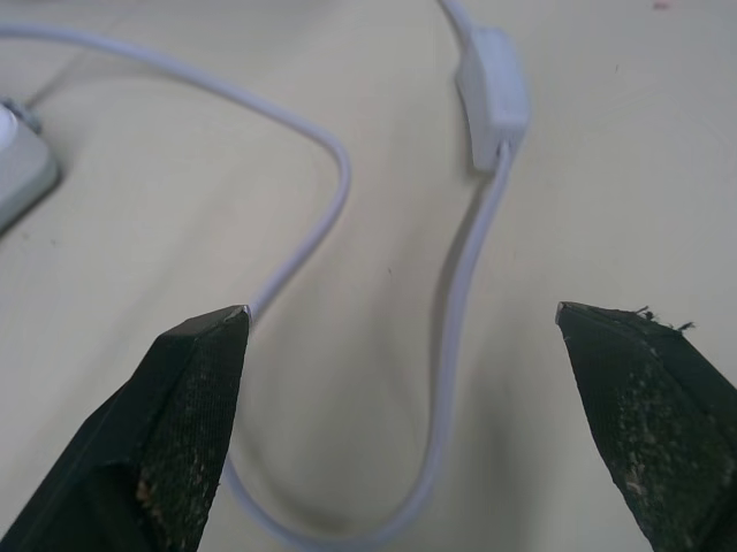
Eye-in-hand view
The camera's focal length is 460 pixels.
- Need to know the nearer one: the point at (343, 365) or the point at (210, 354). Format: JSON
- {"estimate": "point at (210, 354)"}
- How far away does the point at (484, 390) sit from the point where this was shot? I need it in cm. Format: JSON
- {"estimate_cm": 13.4}
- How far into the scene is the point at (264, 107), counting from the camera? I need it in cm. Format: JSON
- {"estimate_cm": 18.6}
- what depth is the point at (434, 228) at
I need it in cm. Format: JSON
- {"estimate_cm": 16.2}
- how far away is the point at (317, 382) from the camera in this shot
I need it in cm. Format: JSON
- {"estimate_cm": 13.8}
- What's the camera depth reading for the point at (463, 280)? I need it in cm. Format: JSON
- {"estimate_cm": 15.1}
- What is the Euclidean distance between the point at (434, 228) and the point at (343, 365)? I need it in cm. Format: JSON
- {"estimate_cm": 5.9}
